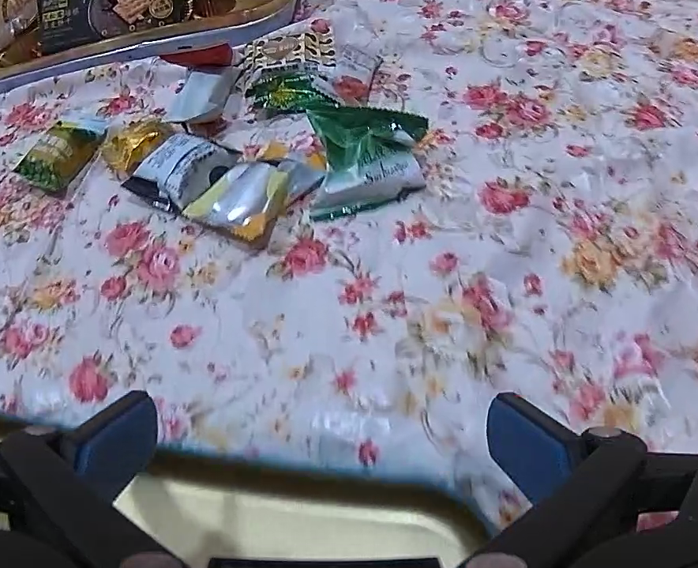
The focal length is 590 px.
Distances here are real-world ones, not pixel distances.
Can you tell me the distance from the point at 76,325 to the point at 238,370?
0.103m

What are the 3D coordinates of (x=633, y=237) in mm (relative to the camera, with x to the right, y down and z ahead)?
(147, -23, 278)

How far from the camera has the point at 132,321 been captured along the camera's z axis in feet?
0.961

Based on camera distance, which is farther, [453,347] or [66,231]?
[66,231]

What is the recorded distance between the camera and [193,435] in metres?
0.251

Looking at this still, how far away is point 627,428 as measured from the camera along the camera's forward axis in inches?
8.91

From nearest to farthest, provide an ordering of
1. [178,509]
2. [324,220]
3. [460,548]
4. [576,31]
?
[460,548]
[178,509]
[324,220]
[576,31]

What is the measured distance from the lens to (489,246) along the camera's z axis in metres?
0.288

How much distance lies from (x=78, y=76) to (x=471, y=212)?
0.336 metres

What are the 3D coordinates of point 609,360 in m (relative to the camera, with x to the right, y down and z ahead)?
(0.117, 0.035, 0.245)

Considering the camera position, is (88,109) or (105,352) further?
(88,109)

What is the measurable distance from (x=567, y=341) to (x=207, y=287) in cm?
18.0

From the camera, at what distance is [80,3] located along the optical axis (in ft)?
1.340

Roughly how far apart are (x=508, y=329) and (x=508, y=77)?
0.191 meters

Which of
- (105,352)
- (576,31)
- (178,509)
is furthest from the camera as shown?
(576,31)

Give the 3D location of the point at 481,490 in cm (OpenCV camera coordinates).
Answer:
(5.5, 8.5, 22.9)

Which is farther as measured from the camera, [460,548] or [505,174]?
[505,174]

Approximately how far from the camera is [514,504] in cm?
22.6

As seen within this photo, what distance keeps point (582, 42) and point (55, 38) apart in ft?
1.376

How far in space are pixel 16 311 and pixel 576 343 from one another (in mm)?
300

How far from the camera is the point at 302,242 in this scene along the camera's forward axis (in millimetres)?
308

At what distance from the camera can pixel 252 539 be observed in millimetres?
239

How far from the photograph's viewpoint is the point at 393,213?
1.026 feet
